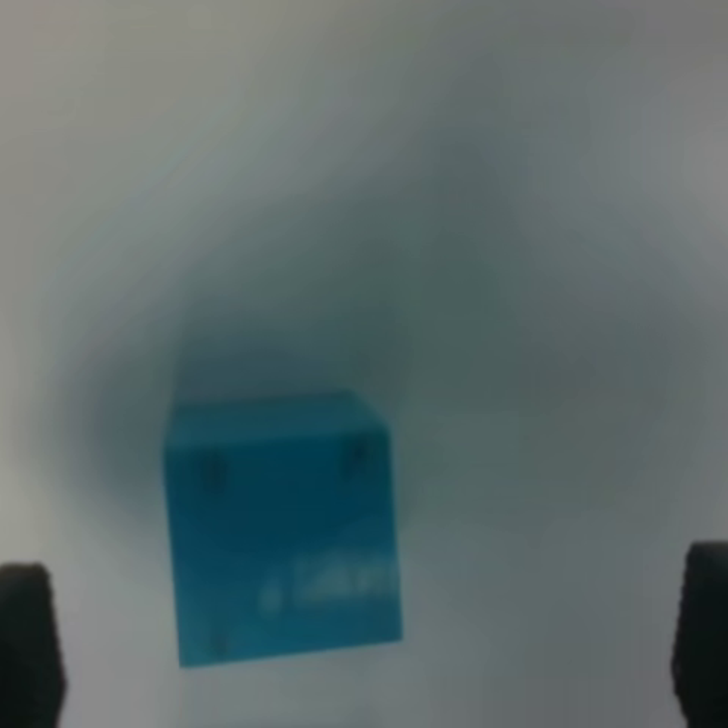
Q: left/right distance from the fingertips to the blue cube
Use a full sentence.
A: The side offset from the fingertips to the blue cube works out to 0.4 inches left.
Q: How far should I advance the hand so its fingertips are level with the blue cube? Use a full sentence.
A: The blue cube lies ahead of the gripper tips, along the gripper axis, by 1.5 inches.
